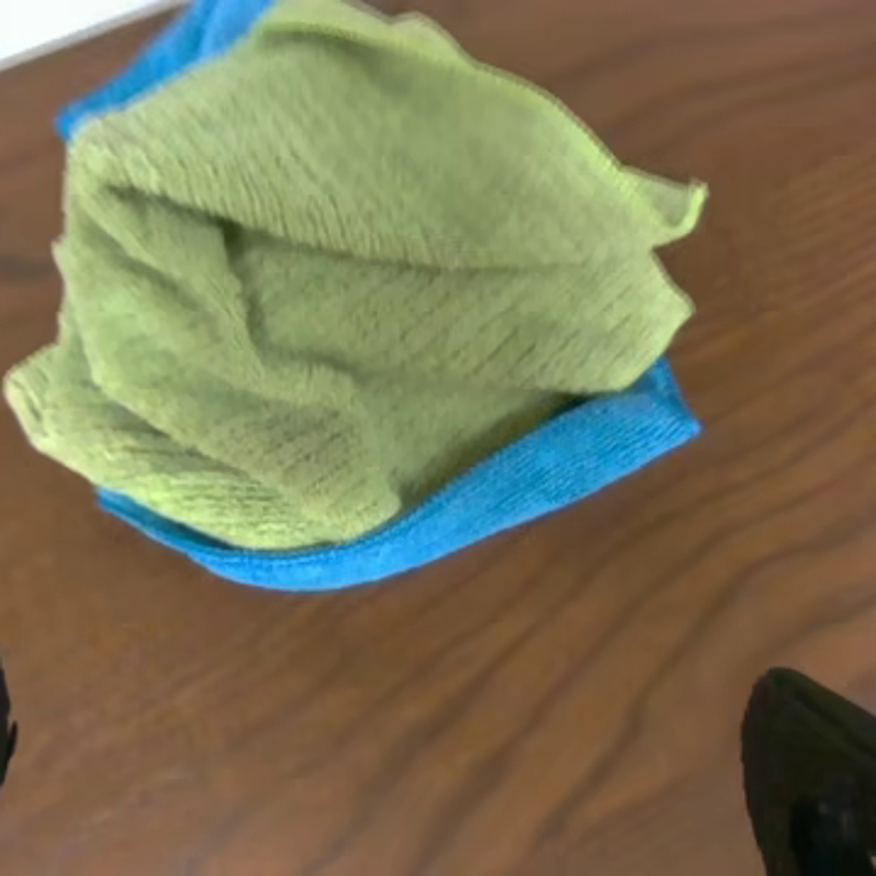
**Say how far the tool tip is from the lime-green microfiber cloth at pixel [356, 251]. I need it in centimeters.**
The gap is 17.6 cm.

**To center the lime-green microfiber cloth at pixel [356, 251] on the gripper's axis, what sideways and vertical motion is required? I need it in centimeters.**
It's 0.6 cm left and 2.1 cm up in the gripper's frame.

